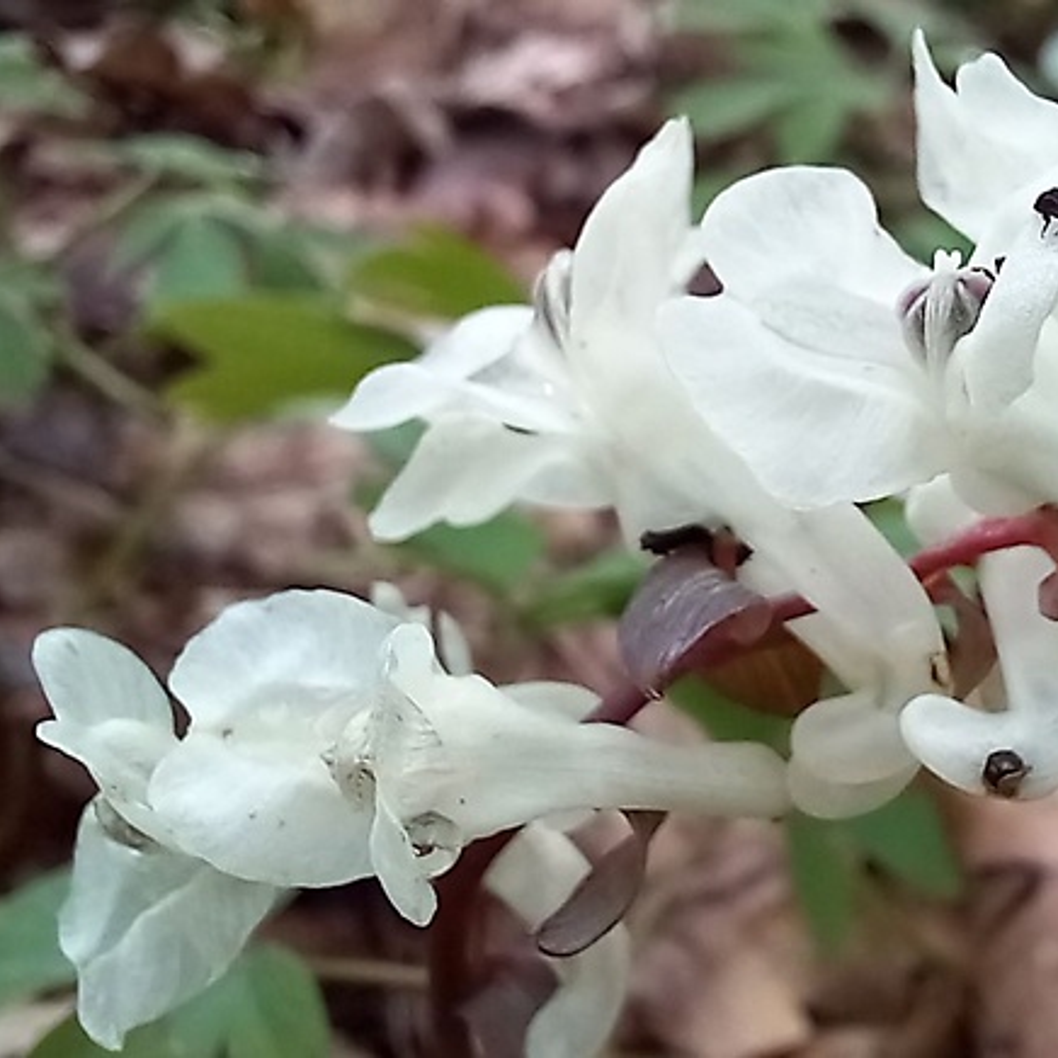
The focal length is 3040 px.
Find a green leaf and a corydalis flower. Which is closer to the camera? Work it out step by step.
Green leaf: pixel (270, 353), depth: about 15.2 cm
Corydalis flower: pixel (1005, 379), depth: about 9.2 cm
Depths: 9.2 < 15.2
Answer: corydalis flower
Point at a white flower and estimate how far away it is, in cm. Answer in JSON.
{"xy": [355, 746], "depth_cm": 9.4}
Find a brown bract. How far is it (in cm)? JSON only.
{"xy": [687, 619], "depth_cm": 9.8}
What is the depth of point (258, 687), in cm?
9.6
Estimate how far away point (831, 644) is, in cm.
10.1
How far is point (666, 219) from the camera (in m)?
0.105
